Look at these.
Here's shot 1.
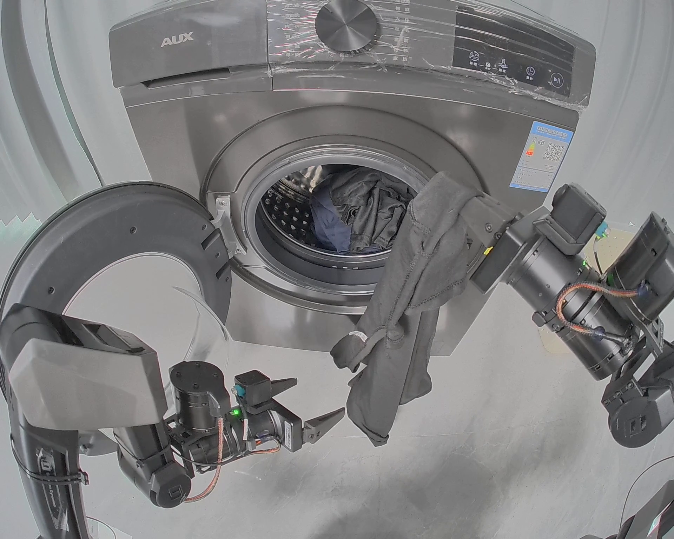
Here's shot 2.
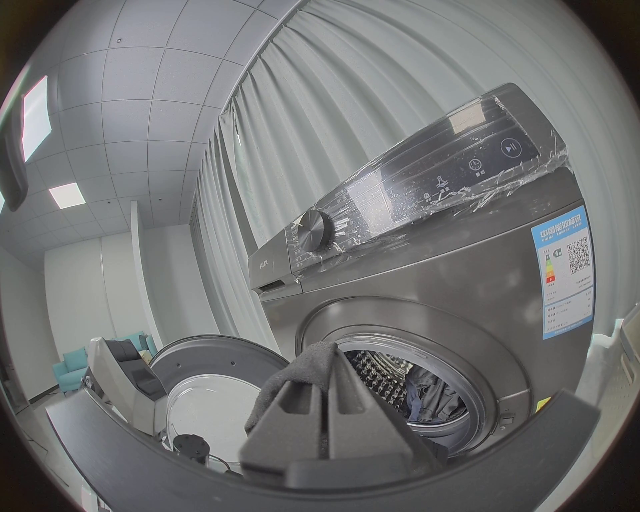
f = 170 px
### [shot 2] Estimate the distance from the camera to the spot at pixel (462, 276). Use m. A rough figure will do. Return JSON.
{"estimate_m": 0.13}

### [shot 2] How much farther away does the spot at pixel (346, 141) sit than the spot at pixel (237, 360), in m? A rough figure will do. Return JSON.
{"estimate_m": 0.46}

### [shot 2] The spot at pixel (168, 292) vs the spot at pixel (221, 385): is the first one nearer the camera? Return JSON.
{"estimate": false}

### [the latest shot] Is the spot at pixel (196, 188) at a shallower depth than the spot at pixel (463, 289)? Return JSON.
{"estimate": false}

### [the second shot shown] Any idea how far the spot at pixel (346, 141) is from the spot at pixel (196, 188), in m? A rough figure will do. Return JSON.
{"estimate_m": 2.97}

